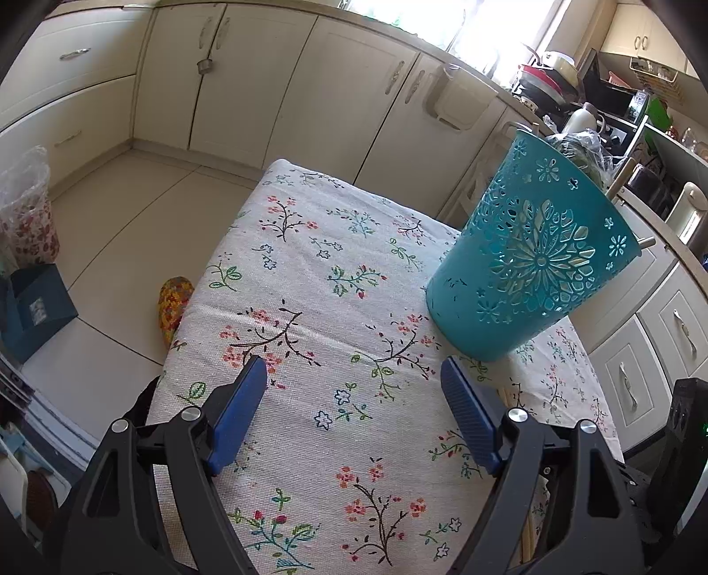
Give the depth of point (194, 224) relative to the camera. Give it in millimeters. 752 mm
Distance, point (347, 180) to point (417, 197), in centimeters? 28.5 cm
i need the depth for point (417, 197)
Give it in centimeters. 102.5 cm
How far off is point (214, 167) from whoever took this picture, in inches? 38.5 in
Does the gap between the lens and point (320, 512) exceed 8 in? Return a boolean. false
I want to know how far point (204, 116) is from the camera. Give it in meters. 0.812 m
